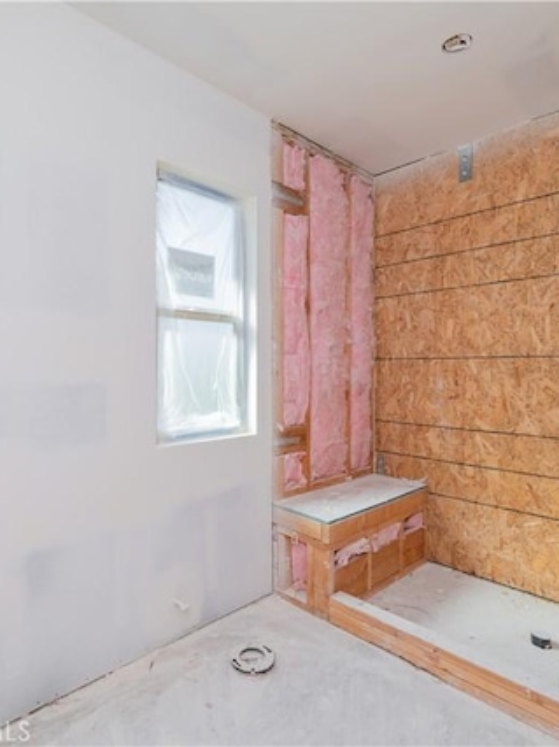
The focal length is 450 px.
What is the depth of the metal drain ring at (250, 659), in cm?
197.4
